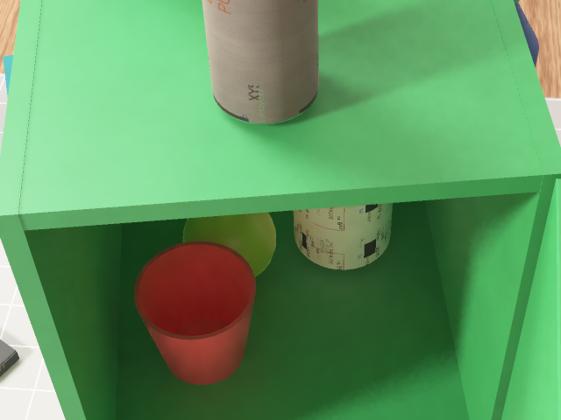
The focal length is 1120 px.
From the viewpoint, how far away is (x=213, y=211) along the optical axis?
20.48 inches

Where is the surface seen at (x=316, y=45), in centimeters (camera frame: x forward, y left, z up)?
(52.5, -1.7, 7.8)

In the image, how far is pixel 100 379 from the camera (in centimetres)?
71.8

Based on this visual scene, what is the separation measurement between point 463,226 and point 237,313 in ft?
0.578

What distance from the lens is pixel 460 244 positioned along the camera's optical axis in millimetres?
747

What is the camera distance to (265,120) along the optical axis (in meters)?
0.536

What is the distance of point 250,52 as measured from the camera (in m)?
0.504

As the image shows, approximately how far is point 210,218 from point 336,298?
4.46 inches

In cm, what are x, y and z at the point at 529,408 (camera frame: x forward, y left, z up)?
(53.9, -12.0, -9.6)

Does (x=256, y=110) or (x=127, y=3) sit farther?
(x=127, y=3)

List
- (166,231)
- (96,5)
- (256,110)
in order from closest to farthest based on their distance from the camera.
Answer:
(256,110) → (96,5) → (166,231)

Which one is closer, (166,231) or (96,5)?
(96,5)

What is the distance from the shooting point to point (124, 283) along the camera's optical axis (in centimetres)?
85.0

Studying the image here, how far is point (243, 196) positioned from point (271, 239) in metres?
0.305

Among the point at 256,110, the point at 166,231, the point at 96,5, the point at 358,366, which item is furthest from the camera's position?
the point at 166,231

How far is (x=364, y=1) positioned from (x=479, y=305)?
0.211m

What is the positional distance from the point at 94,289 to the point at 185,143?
8.44 inches

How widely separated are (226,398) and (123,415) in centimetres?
7.3

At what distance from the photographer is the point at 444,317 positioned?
819mm

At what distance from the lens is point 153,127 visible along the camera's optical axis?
54.6 cm

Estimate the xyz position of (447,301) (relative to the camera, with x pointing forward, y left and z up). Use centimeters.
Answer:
(81.9, -12.2, -6.7)

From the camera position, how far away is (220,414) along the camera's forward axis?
77.3 cm
